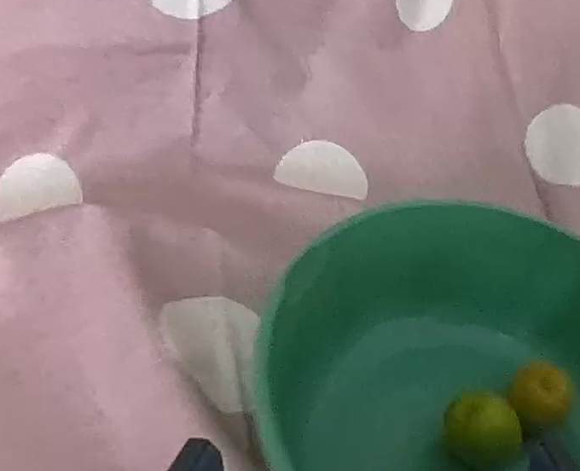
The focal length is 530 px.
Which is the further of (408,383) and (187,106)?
(187,106)

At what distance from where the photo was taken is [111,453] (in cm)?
21.5

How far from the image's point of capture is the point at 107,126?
34.1 centimetres

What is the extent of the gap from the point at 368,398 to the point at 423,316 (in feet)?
0.193

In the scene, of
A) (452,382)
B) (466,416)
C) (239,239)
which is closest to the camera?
(466,416)

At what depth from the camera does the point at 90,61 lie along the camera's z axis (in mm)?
311

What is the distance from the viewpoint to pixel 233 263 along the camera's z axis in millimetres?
290

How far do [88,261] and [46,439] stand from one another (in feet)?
0.320

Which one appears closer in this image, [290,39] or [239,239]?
[239,239]

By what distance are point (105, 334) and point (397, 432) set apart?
15.1cm

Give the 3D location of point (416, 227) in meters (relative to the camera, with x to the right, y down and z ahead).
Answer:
(0.060, -0.004, 0.243)

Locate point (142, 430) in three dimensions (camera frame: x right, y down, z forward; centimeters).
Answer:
(-6.8, 8.3, 21.5)

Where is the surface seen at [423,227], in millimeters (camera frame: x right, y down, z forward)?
(63, -4, 245)

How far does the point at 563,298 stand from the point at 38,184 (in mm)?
337

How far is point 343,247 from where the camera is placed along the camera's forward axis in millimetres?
222

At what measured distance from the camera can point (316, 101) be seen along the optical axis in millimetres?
396

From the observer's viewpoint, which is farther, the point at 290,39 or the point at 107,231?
the point at 290,39

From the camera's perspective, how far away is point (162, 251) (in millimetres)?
280

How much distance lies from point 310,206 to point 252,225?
4.3cm

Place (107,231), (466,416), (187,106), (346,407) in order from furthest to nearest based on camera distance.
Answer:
(187,106) > (107,231) > (346,407) > (466,416)

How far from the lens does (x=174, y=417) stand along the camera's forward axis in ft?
0.664

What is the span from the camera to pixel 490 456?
8.05 inches

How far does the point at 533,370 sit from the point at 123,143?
294mm
